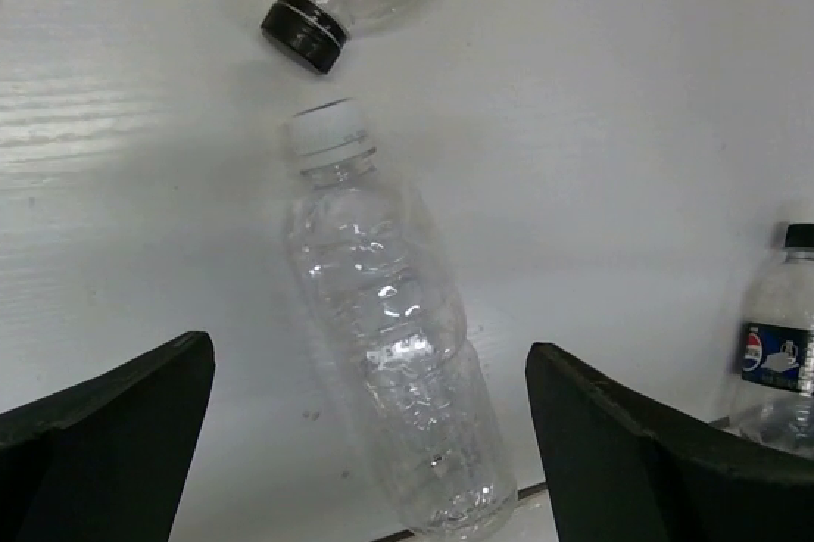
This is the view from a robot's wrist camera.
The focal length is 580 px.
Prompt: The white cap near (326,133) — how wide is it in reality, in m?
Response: The physical width of the white cap near (326,133) comes out to 0.031 metres.

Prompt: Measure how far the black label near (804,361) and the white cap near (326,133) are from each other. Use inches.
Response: A straight line from the black label near (804,361) to the white cap near (326,133) would be 13.3 inches long.

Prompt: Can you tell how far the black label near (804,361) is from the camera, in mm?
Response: From the lens, the black label near (804,361) is about 365 millimetres away.

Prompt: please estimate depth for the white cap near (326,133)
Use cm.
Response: From the lens, the white cap near (326,133) is about 22.4 centimetres away.

